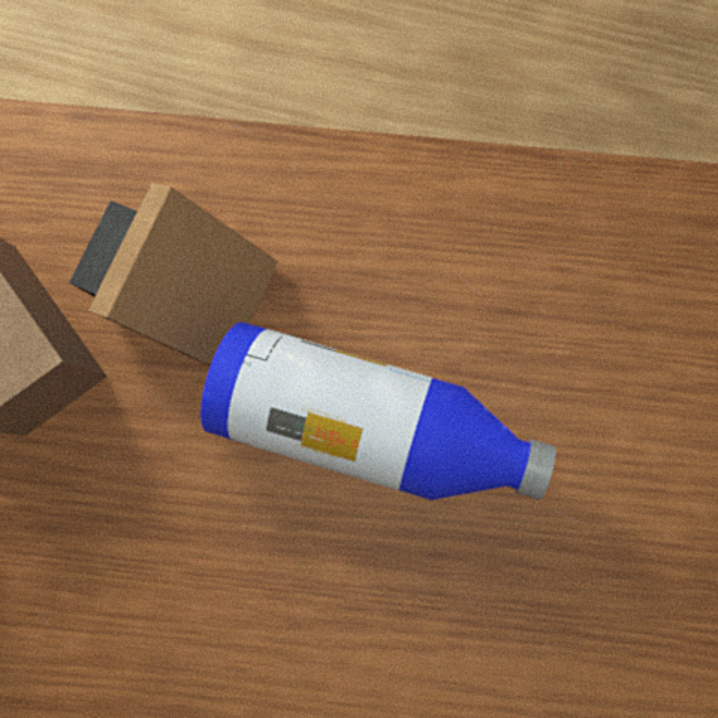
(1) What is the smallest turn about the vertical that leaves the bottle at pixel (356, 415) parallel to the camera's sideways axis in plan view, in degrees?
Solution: ~17 deg
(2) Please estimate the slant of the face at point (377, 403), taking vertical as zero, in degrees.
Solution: ~76 deg
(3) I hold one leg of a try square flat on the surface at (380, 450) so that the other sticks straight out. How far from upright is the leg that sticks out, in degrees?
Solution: ~28 deg
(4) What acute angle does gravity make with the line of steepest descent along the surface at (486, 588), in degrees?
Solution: ~90 deg
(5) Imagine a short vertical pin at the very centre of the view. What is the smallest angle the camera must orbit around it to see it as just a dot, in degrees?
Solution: ~11 deg
